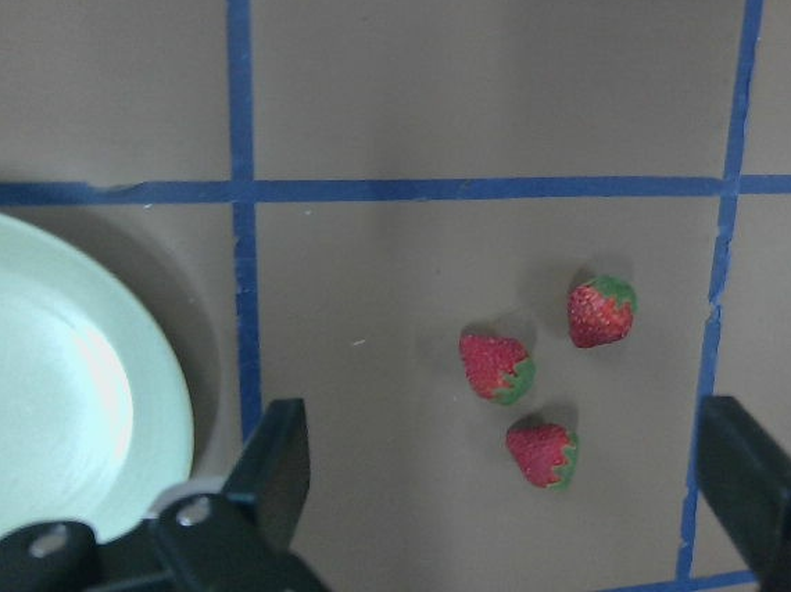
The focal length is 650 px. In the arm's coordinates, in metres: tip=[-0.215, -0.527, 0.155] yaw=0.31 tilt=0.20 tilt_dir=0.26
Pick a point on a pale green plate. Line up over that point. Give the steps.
Pale green plate: pixel (96, 418)
Where the gripper would land: (419, 270)
Error right in the image ≈ -0.147 m
Error up in the image ≈ -0.057 m
Image right, in the arm's axes = (cos(yaw), sin(yaw)) = (cos(0.31), sin(0.31)) = (0.952, 0.305)
Image up, in the arm's axes = (-sin(yaw), cos(yaw)) = (-0.305, 0.952)
Move = error right · image right + error up · image up = -0.147 · (0.952, 0.305) + (-0.057) · (-0.305, 0.952) = (-0.123, -0.099) m
Target = tip + move = (-0.215, -0.527) + (-0.123, -0.099) = (-0.338, -0.626) m
Length of the move = √((-0.123)² + (-0.099)²) = 0.158 m
Lined up before moving (within 0.02 m)? 0.158 ≥ 0.02, so no
